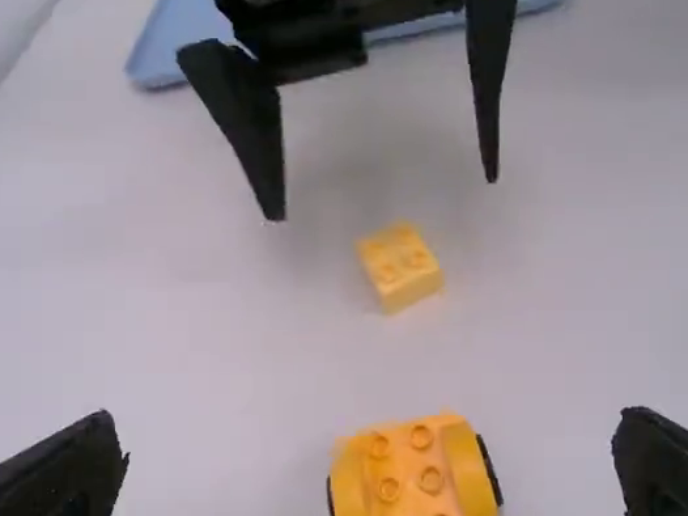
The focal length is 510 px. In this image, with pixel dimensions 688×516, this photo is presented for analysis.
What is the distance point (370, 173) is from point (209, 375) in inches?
6.00

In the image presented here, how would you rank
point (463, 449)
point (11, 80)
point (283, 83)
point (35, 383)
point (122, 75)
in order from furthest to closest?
point (11, 80)
point (122, 75)
point (35, 383)
point (283, 83)
point (463, 449)

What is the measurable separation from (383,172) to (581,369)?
16.4 cm

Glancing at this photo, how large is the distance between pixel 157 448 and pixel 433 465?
134 mm

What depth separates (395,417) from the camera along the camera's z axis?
0.736 feet

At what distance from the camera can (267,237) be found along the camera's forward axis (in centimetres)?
30.8

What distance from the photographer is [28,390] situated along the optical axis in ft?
0.921

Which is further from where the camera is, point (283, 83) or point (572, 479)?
point (283, 83)

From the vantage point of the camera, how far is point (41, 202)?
1.258ft

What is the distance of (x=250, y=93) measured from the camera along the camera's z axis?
0.720 ft

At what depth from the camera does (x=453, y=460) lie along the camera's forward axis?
0.175 metres

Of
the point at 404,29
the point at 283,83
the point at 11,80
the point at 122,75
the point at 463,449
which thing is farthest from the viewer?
the point at 11,80

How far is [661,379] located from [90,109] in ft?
1.529

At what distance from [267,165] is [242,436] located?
123 mm

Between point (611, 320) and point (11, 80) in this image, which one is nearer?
point (611, 320)

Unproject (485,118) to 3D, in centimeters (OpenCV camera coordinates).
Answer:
(5.7, -5.6, 20.2)

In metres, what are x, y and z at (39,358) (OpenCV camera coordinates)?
(-0.171, 0.056, 0.293)

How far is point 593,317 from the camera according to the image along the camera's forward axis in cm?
22.9

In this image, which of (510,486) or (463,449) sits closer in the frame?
(463,449)

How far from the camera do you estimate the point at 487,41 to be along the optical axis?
189 millimetres

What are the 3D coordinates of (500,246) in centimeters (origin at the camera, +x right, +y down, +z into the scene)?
(8.2, -0.6, 26.5)

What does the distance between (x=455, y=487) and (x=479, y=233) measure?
0.451 feet

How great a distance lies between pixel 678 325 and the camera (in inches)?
8.58
